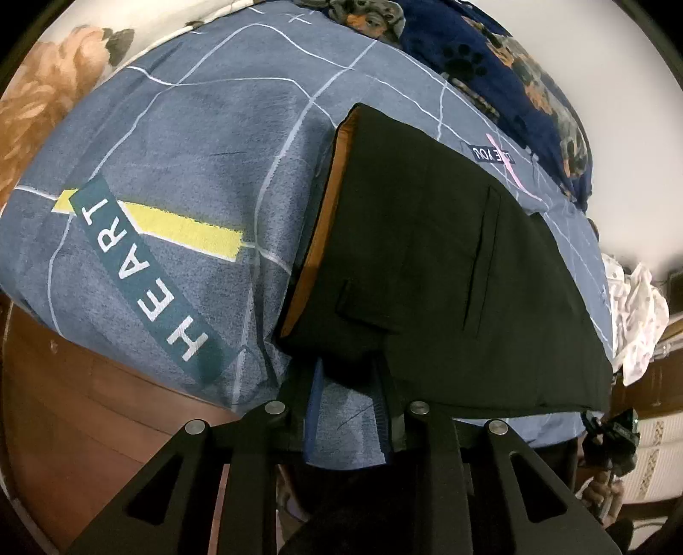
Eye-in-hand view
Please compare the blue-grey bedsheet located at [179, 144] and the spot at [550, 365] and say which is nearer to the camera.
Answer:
The blue-grey bedsheet located at [179, 144], by the look of it.
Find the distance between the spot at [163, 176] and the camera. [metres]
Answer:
0.118 meters or so.
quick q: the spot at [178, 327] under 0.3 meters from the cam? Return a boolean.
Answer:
true
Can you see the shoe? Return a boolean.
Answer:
false
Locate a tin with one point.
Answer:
I can't answer that: there isn't a tin in the photo.
